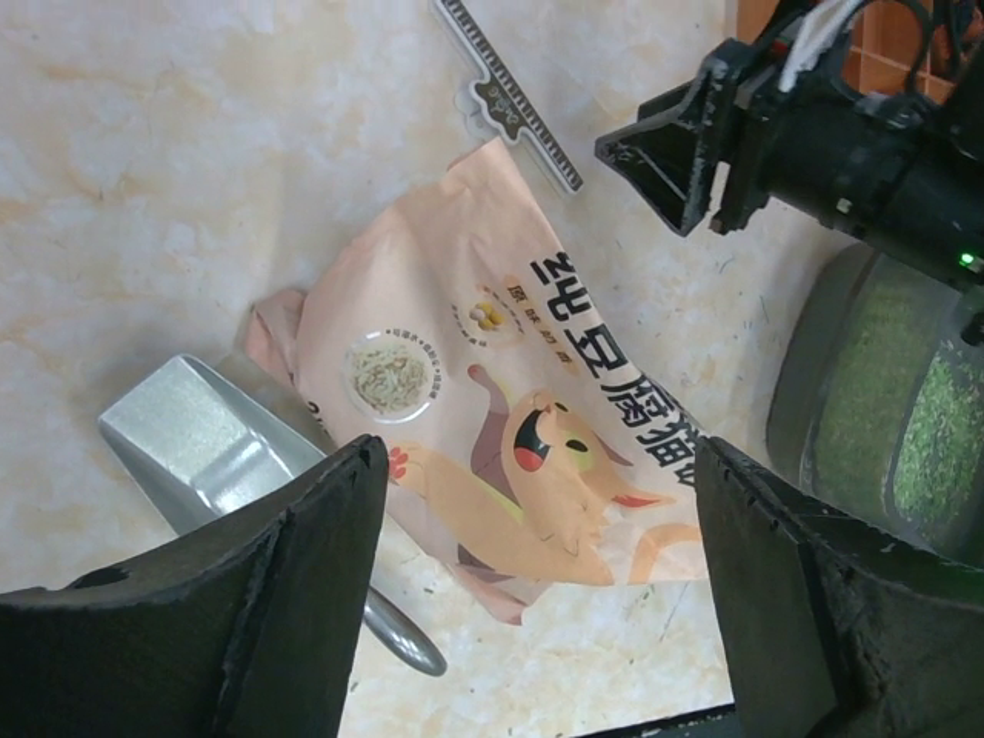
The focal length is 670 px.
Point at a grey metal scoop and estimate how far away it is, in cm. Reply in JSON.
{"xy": [214, 437], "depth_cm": 35.5}
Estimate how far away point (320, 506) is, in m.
0.106
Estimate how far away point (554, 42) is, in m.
0.448
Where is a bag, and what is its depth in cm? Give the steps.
Position in the image: (445, 349)
Edges: (364, 232), (607, 584)
Span in the image = √((607 - 364)² + (584 - 232)²) = 428 px
Physical span ≈ 22.4 cm
Depth = focal length · physical span / span in the image = 670 · 22.4 / 428 = 35.1 cm
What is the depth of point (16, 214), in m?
0.317
